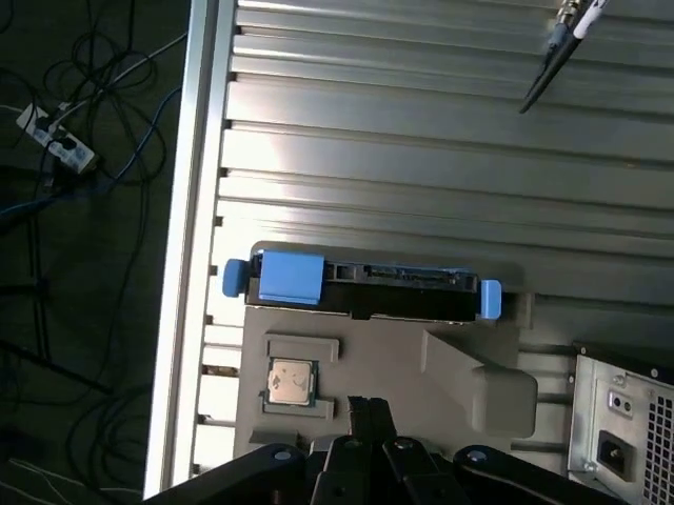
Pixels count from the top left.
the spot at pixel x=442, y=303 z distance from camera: 18.0 cm
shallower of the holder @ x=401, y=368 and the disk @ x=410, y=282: the disk
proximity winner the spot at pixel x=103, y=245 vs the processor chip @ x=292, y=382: the processor chip @ x=292, y=382
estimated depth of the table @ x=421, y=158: 33.8 cm
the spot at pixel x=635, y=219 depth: 33.9 cm
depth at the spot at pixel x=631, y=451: 27.9 cm
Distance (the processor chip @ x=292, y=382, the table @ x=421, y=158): 20.4 cm
